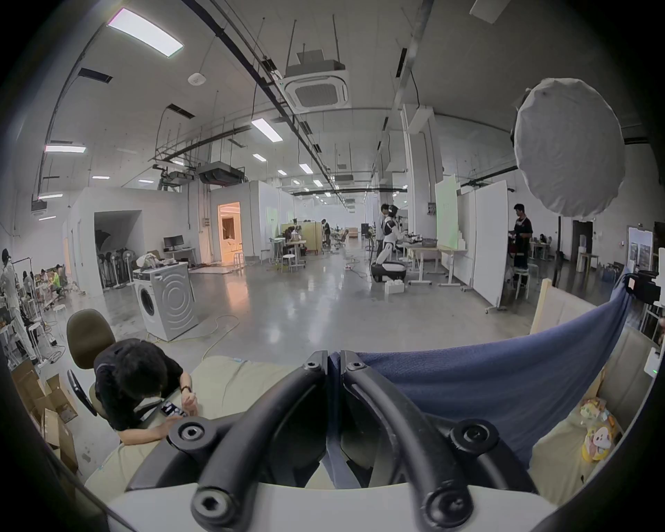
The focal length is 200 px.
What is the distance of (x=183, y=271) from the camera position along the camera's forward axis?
1.943m

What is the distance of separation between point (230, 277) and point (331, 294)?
10.050 ft

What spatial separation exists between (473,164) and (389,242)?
204.85 inches

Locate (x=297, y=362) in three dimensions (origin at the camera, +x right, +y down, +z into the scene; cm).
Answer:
(-32.7, 88.1, 167.5)

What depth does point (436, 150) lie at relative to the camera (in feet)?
15.420

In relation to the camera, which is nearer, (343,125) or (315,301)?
(315,301)

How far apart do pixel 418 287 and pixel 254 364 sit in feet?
10.908

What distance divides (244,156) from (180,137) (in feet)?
8.153

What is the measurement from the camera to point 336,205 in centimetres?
699.8

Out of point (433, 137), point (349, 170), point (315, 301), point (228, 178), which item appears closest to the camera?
point (315, 301)

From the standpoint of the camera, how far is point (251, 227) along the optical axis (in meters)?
6.381

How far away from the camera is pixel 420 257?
3884 millimetres

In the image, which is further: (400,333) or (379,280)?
(379,280)

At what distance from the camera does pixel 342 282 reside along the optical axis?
13.603 ft

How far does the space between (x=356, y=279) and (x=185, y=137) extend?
6711mm

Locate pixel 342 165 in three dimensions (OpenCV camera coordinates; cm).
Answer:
(39.7, -405.9, 723.4)

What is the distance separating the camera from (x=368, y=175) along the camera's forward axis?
711.0 cm

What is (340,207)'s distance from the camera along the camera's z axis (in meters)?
6.993

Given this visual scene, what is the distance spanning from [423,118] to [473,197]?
197.4 centimetres

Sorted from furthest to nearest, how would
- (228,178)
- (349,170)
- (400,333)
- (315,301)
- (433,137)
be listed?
1. (349,170)
2. (228,178)
3. (433,137)
4. (315,301)
5. (400,333)

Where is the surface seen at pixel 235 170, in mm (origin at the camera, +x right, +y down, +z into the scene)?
(-3305, -3294, 5698)

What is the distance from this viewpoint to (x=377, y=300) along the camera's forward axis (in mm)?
3052

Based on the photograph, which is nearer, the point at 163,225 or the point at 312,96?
the point at 312,96
